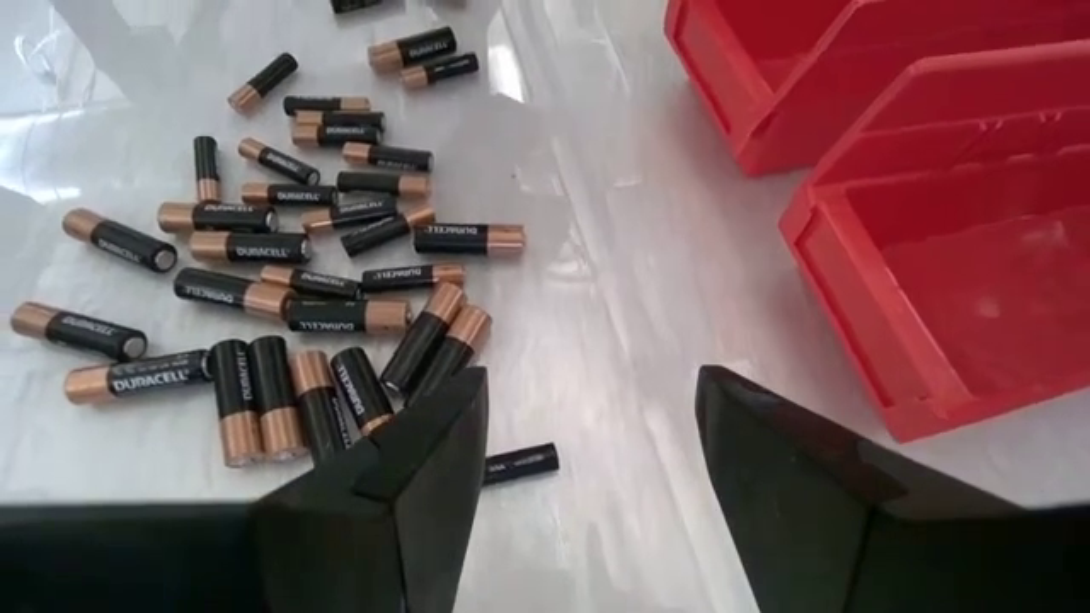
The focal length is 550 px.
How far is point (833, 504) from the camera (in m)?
0.065
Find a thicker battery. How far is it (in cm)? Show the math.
Pixel: (96, 383)
Endpoints: (65, 389), (203, 367)
Apparent size = √((203 - 65)² + (389 - 367)²) = 140 px
Physical size ≈ 5.0 cm
Distance from the camera = focal length · physical size / apparent size = 550 · 5.0 / 140 = 19.6 cm
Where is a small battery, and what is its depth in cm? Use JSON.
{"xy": [293, 169], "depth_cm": 26.3}
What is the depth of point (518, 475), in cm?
20.0
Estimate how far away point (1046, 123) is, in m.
0.201
